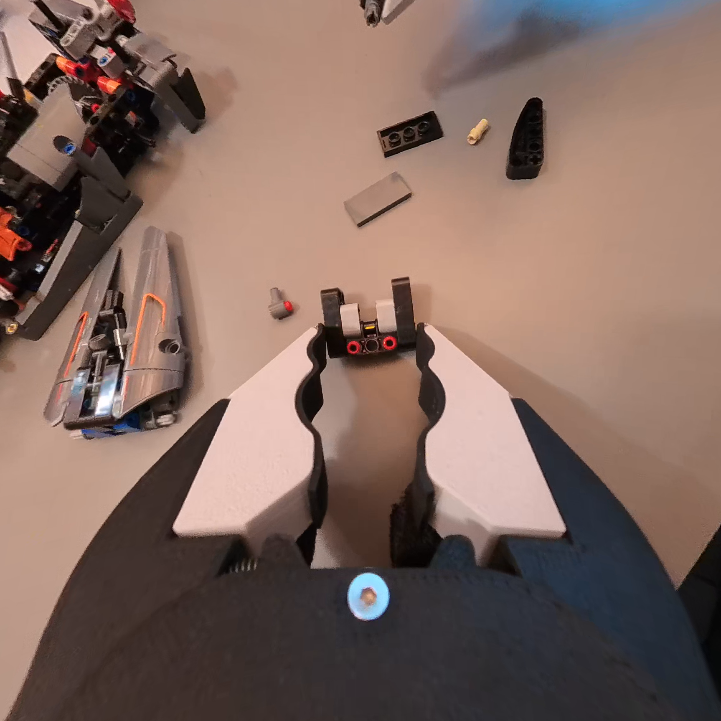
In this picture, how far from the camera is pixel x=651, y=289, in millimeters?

Approximately 139 millimeters.

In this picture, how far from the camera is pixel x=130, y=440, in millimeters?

Approximately 173 millimeters.

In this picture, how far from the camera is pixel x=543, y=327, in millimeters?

Approximately 145 millimeters.

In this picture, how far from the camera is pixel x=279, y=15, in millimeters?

Approximately 222 millimeters.

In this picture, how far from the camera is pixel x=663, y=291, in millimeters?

Approximately 138 millimeters.

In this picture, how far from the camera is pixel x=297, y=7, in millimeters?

Approximately 220 millimeters.

